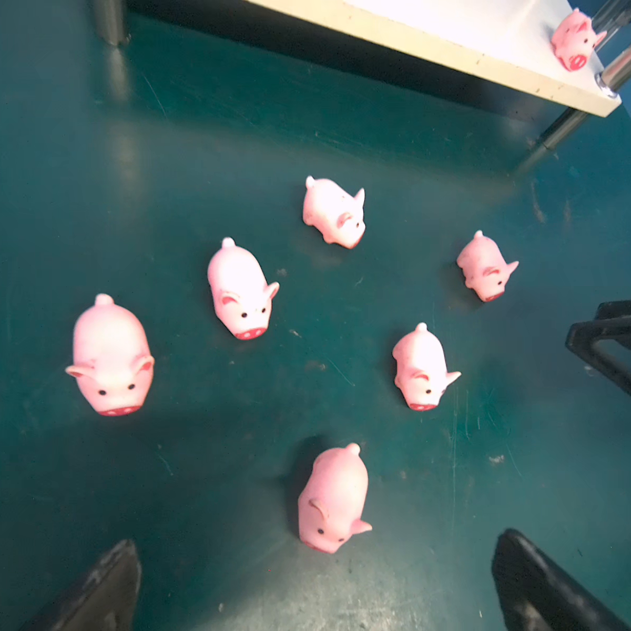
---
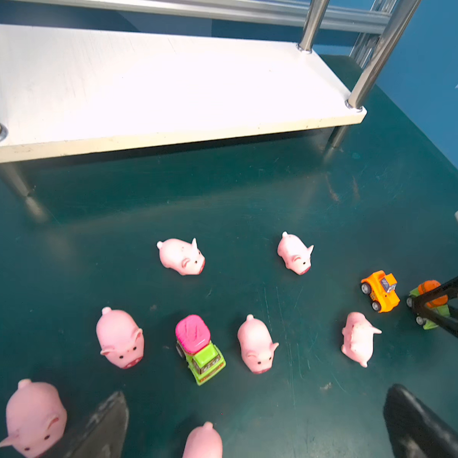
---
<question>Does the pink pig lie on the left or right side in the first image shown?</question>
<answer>Left</answer>
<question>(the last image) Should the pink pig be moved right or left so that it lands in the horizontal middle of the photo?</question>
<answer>Right</answer>
